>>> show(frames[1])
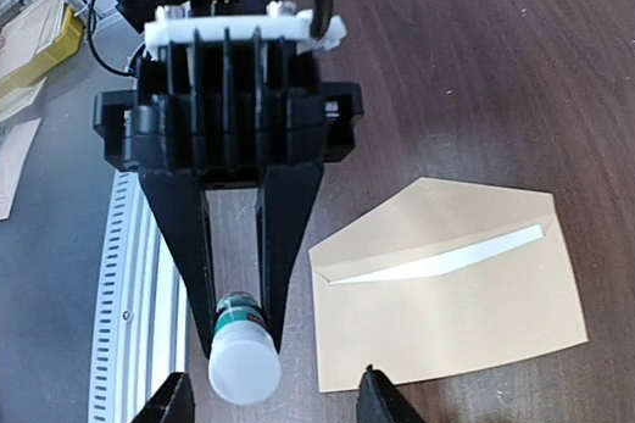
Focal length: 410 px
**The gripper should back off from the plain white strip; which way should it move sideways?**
left

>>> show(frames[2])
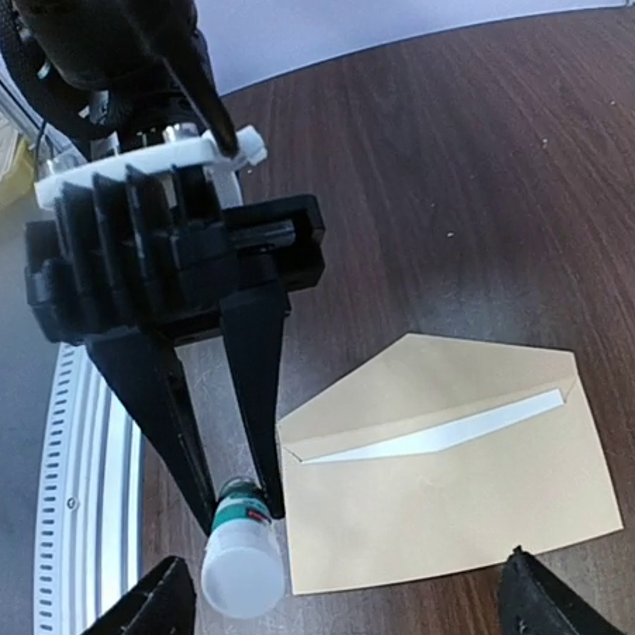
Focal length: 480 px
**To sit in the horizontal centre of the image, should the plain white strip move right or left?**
left

